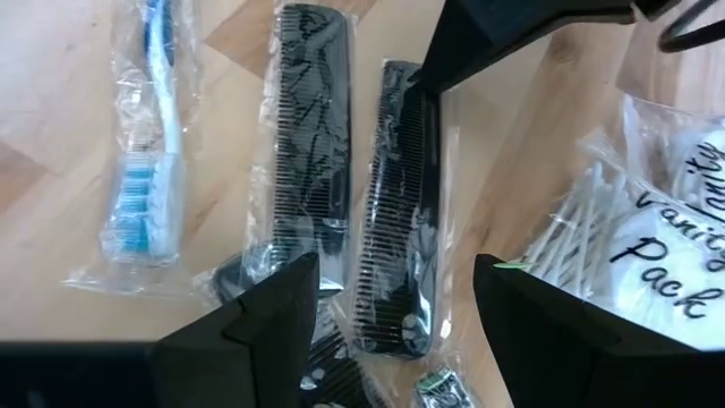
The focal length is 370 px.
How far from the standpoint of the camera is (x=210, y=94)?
14.7 centimetres

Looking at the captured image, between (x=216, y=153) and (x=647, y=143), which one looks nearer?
(x=216, y=153)

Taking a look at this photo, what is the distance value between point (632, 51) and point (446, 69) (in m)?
0.145

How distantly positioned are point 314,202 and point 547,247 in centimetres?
9.5

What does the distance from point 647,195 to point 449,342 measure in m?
0.100

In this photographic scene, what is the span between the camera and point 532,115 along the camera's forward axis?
0.604ft

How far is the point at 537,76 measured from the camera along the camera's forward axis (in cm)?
19.3

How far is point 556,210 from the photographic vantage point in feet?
0.556

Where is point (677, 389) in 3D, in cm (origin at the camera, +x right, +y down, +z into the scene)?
(3.9, 2.3, 4.5)

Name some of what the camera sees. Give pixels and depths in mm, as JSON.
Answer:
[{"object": "wrapped toothbrush", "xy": [148, 170], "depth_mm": 128}]

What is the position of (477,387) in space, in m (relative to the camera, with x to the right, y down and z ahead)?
(0.043, 0.068, 0.137)

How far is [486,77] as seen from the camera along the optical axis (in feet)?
0.606

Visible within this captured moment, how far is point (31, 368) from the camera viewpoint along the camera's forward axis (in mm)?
35

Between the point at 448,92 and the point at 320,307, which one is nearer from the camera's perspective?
the point at 320,307

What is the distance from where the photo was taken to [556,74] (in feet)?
0.644

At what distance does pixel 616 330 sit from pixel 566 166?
5.36 inches

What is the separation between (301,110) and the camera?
0.503 ft

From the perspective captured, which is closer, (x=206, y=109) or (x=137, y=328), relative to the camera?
(x=137, y=328)
